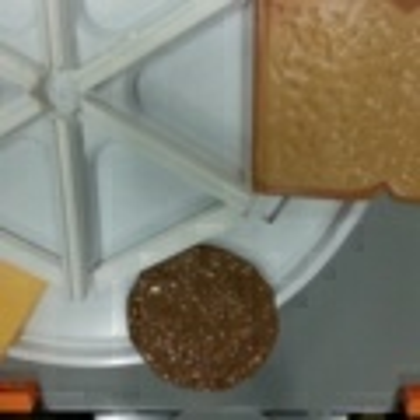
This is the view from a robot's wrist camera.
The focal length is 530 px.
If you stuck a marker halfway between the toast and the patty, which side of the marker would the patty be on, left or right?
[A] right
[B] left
B
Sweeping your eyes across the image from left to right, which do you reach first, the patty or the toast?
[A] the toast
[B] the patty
B
